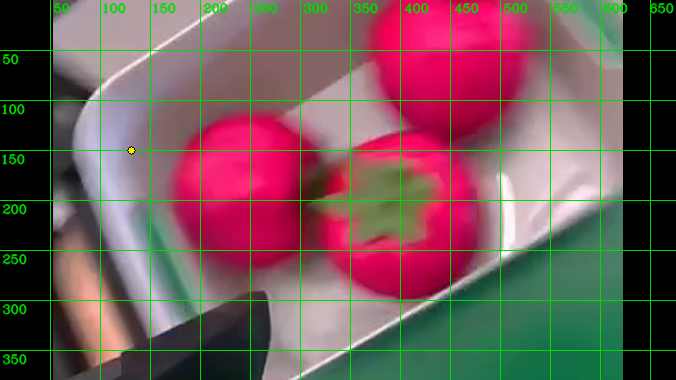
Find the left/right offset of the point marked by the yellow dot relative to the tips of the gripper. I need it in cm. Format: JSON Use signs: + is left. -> {"left_cm": 12.4}
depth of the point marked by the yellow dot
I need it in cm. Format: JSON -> {"result_cm": 21.3}
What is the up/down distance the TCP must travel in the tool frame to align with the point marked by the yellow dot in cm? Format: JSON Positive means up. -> {"up_cm": 1.5}
